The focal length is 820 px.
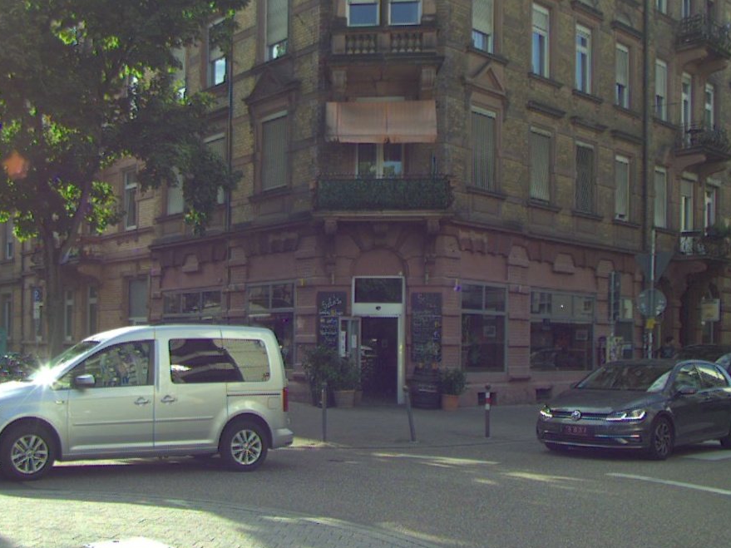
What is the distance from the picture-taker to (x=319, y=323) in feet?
67.0

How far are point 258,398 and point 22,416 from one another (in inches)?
113

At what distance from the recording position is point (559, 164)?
2531 centimetres

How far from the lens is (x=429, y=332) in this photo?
20.0m

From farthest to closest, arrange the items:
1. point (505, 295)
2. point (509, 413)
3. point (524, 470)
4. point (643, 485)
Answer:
point (505, 295) > point (509, 413) > point (524, 470) > point (643, 485)

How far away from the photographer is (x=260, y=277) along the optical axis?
859 inches

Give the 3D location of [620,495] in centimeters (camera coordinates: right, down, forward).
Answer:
(251, 214, 862)

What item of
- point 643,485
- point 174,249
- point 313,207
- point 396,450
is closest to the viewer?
point 643,485

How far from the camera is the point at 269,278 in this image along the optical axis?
78.5 feet

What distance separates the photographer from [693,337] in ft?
102

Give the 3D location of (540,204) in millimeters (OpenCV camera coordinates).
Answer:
(4802, -1821, 24457)

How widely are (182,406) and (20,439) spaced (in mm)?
1947

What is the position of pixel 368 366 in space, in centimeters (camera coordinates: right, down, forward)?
(3, 260, 2408)

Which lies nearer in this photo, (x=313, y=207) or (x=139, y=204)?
(x=313, y=207)

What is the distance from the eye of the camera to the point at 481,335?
75.4 feet

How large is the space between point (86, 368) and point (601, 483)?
5.88 meters

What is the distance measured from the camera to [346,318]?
2029cm

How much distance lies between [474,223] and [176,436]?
13492 millimetres

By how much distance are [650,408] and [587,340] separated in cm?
1392

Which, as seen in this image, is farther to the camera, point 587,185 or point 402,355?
point 587,185

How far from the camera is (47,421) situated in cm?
887

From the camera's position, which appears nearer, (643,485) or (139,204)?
(643,485)

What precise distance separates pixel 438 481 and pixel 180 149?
1007 cm
